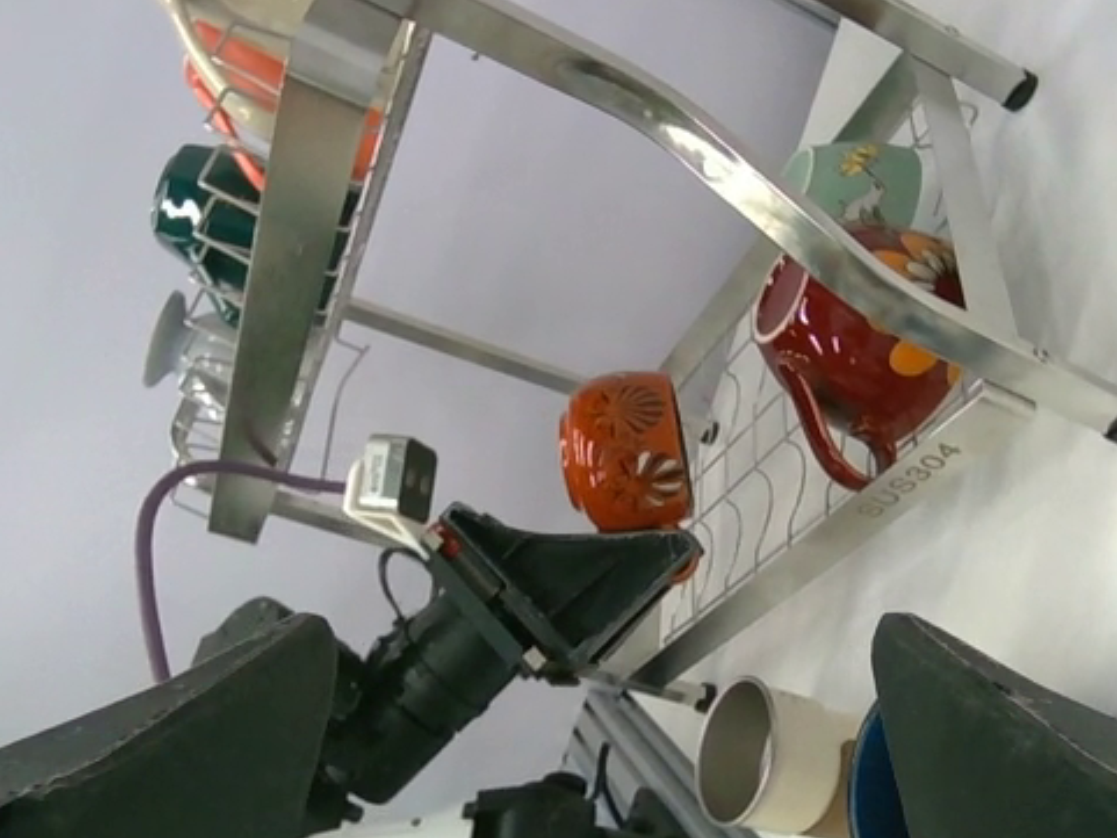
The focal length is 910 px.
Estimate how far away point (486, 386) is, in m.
0.858
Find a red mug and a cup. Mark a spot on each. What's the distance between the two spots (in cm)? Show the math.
Red mug: pixel (853, 379), depth ≈ 44.5 cm
Cup: pixel (772, 750), depth ≈ 43.6 cm
Gap across the image ≈ 18.4 cm
Depth gap = 44.5 - 43.6 = 0.9 cm
Distance = sqrt(gap across the image^2 + depth gap^2) = sqrt(18.4^2 + 0.9^2) = 18.4 cm
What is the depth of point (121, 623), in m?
0.794
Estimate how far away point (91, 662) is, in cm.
79.1
